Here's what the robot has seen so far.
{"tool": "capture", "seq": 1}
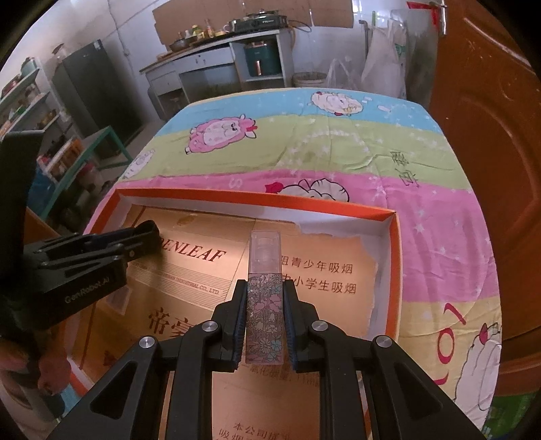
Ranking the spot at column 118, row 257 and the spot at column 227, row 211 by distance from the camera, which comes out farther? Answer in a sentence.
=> My answer is the spot at column 227, row 211.
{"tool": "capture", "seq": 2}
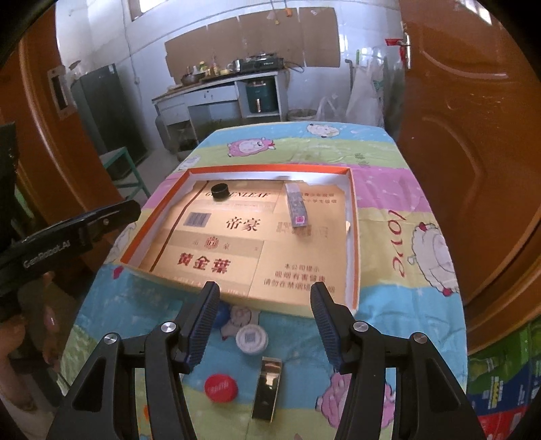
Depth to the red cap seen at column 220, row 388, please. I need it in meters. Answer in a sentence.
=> The red cap seen at column 220, row 388 sits about 0.145 m away.
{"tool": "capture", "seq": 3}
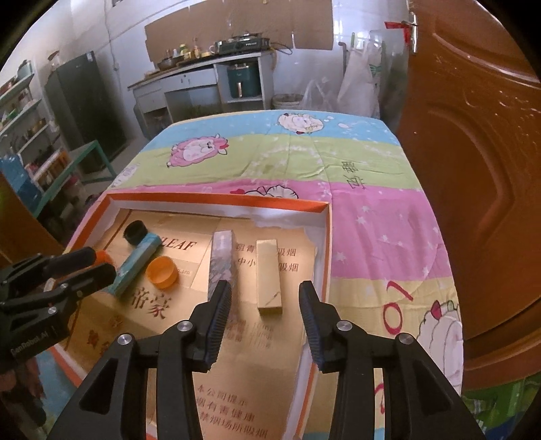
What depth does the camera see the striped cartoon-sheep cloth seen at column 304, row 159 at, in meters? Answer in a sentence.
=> It's about 0.279 m away.
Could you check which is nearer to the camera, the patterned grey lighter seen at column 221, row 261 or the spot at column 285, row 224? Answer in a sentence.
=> The nearer one is the patterned grey lighter seen at column 221, row 261.
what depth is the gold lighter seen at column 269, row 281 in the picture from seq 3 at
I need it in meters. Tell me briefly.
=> Around 0.153 m.
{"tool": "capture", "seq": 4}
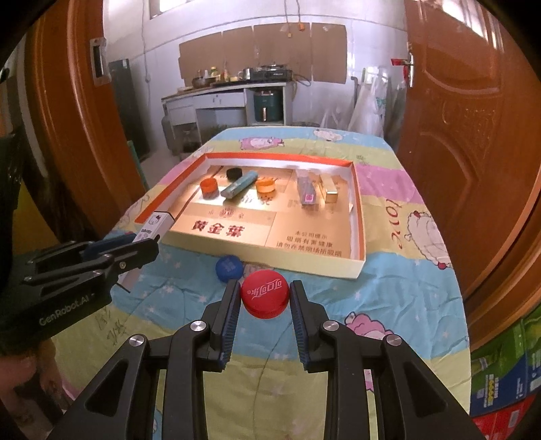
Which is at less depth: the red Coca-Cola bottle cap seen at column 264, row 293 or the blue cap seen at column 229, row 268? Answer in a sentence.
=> The red Coca-Cola bottle cap is closer.
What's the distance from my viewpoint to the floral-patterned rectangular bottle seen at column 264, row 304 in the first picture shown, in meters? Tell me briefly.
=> 0.107 m.
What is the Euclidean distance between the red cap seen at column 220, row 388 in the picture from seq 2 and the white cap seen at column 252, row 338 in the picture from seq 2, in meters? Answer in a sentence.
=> The distance is about 0.058 m.
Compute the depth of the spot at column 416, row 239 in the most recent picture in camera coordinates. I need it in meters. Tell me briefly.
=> Close to 0.240 m.
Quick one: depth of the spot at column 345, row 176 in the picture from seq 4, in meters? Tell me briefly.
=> Around 0.348 m.
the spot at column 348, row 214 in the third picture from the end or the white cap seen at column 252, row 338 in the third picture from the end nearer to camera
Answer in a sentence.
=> The white cap seen at column 252, row 338 in the third picture from the end is in front.
